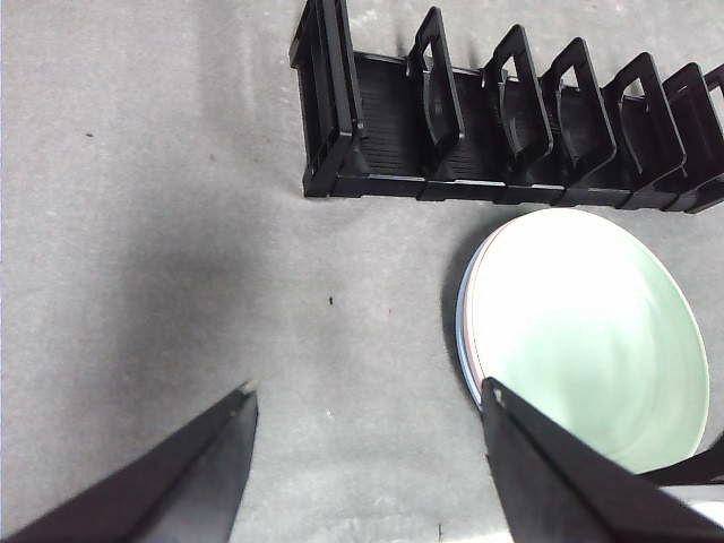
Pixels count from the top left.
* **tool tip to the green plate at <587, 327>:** 335 mm
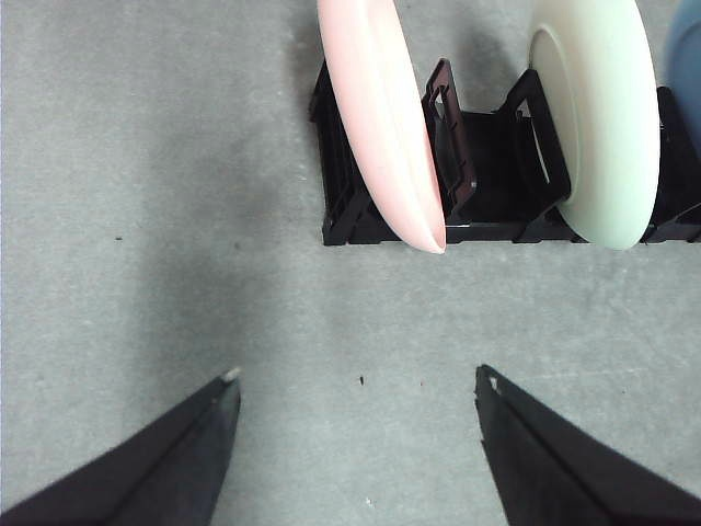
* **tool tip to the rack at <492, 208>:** 298 mm
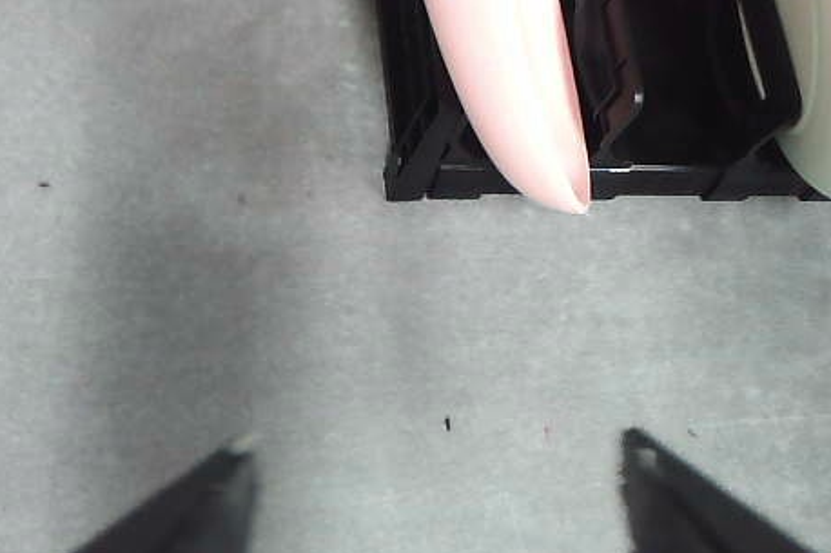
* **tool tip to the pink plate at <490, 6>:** 145 mm
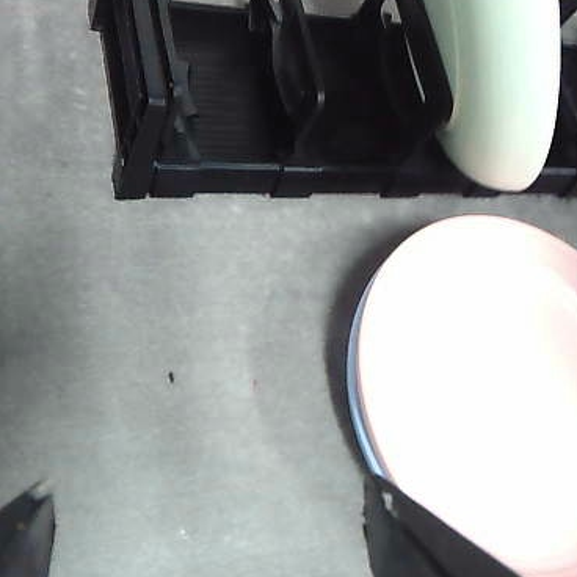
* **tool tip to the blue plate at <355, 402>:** 230 mm
